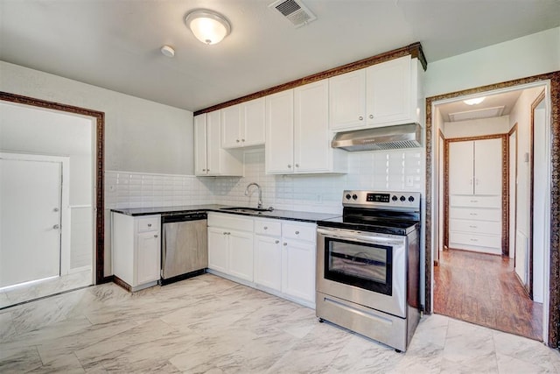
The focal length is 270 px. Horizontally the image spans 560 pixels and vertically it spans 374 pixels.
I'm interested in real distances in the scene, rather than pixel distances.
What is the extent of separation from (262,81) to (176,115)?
1.76m

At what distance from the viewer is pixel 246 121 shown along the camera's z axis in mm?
3557

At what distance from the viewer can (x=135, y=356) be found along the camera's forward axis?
1895 mm

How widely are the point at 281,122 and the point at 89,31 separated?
189 cm

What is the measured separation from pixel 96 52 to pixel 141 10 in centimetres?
92

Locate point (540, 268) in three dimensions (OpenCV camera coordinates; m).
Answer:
(2.71, 0.85, 2.80)

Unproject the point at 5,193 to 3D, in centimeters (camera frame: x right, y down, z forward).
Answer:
(-346, 8, 339)

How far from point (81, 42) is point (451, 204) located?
19.9 ft

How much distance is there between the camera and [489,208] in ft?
16.1

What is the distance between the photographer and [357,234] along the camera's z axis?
215 centimetres

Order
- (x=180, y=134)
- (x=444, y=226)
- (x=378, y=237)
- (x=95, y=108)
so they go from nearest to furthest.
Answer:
1. (x=378, y=237)
2. (x=95, y=108)
3. (x=180, y=134)
4. (x=444, y=226)

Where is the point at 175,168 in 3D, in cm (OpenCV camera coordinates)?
(-160, -28, 411)

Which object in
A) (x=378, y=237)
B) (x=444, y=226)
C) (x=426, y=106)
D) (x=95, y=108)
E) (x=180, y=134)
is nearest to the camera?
(x=378, y=237)

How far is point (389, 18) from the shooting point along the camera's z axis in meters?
1.91

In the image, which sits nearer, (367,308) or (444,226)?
(367,308)

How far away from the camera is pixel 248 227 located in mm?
3115

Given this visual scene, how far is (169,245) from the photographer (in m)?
3.26

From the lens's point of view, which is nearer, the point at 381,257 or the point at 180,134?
the point at 381,257

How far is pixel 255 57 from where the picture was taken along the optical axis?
2.49 m

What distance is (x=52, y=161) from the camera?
3760mm

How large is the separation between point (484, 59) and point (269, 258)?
8.87ft

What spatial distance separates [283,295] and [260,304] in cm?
27

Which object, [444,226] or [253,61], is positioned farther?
[444,226]
